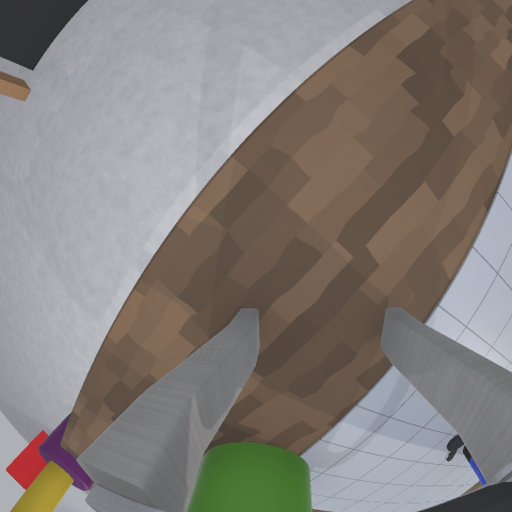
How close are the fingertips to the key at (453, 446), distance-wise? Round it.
~0.18 metres
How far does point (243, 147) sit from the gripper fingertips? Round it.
~0.09 metres
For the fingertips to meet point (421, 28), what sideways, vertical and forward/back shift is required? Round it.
0.06 metres to the right; 0.17 metres up; 0.01 metres forward
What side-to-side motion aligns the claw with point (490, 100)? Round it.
0.10 metres to the right
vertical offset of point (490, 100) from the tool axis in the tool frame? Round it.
0.13 metres up
